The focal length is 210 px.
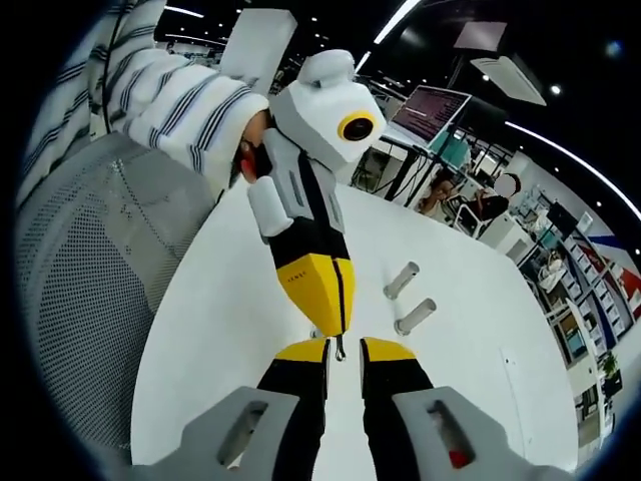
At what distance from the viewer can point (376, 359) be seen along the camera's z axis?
0.086 m

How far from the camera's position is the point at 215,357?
6.24 inches

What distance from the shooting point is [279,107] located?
11.7 cm

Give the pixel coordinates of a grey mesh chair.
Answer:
[90, 301]

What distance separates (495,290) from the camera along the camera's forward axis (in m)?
0.471

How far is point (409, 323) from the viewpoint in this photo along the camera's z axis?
0.248 metres

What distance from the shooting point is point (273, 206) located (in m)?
0.106

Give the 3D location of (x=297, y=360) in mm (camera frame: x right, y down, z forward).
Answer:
(-16, 50, 82)

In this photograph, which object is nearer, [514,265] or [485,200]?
[514,265]

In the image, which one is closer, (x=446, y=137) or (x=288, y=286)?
(x=288, y=286)

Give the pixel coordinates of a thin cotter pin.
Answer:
(340, 349)

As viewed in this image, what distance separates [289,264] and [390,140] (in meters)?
0.555

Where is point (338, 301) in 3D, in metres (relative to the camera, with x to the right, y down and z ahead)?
(0.002, 0.030, 0.111)

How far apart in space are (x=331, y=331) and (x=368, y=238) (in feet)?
1.001

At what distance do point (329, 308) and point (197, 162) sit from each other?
154 millimetres

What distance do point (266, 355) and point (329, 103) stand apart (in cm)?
21.9

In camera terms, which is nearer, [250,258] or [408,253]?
[250,258]

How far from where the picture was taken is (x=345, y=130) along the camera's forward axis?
0.128 m

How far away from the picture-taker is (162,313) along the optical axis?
0.526ft
